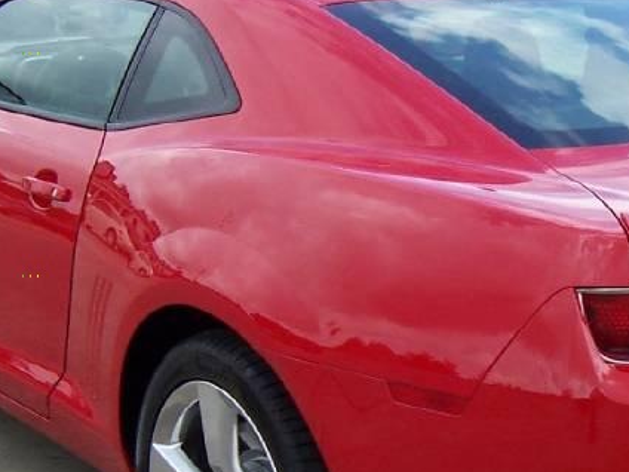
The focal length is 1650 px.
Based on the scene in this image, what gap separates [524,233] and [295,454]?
622 millimetres

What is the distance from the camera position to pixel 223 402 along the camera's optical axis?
324 cm

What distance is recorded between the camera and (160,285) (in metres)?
3.36

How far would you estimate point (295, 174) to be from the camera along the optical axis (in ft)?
10.4

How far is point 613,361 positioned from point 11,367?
2.00 metres

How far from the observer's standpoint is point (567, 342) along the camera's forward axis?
2.59 meters

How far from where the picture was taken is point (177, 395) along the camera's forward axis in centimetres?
339

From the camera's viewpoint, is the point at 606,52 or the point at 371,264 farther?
the point at 606,52

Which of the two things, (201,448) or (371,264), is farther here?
(201,448)

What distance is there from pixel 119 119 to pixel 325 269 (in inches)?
40.2

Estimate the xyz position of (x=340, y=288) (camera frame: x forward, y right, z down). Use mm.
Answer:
(2914, 46, 93)

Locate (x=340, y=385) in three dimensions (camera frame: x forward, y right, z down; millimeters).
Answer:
(2876, 45, 259)

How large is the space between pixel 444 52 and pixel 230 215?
589mm

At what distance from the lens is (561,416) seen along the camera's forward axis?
101 inches

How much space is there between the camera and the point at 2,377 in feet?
13.9

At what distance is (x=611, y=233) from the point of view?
103 inches

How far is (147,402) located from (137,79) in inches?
31.2

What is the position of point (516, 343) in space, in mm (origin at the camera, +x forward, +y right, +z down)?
(2632, 324, 172)

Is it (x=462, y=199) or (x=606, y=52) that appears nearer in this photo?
(x=462, y=199)

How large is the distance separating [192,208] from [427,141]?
51 centimetres

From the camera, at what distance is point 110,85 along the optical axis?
394 cm
